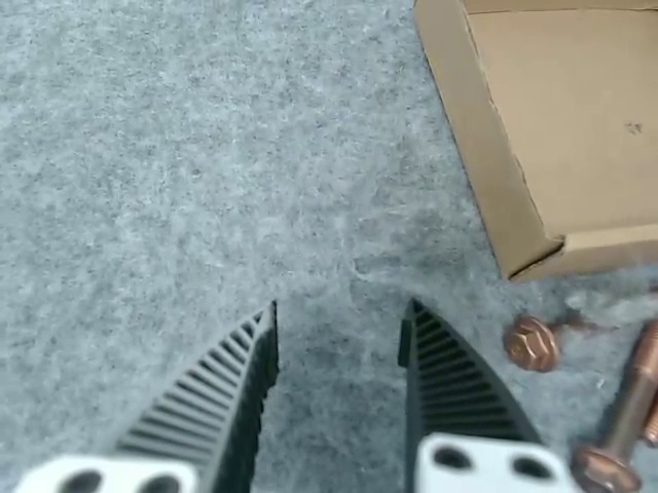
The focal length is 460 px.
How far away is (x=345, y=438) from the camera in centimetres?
16.0

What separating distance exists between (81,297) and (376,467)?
0.404 ft

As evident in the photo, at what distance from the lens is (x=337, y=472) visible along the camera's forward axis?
0.155 metres

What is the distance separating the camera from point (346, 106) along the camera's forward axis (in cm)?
21.9

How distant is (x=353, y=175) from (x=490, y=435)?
0.464ft

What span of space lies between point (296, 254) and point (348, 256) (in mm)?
21

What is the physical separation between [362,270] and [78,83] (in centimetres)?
15.7

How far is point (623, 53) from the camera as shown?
0.240m

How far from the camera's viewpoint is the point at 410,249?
0.623ft

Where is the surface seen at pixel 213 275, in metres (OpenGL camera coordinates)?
(-0.045, -0.011, -0.180)

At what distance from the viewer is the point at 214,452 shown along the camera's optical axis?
0.260 ft

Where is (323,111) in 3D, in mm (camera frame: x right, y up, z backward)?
(-2, 64, -217)

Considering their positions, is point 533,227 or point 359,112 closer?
point 533,227

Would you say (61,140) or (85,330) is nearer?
(85,330)

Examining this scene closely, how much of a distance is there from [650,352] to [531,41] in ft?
0.520

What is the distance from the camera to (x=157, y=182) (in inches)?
7.71

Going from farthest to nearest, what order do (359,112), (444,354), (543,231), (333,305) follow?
(359,112) > (333,305) > (543,231) > (444,354)

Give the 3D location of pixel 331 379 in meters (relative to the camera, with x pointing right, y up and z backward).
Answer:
(0.001, -0.047, -0.167)

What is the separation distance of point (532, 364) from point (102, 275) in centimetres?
16.3

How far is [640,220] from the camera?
0.203 metres

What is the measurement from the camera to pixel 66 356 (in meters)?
0.165

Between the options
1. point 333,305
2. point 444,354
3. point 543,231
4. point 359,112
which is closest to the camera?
point 444,354

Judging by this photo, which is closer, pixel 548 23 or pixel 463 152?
pixel 463 152
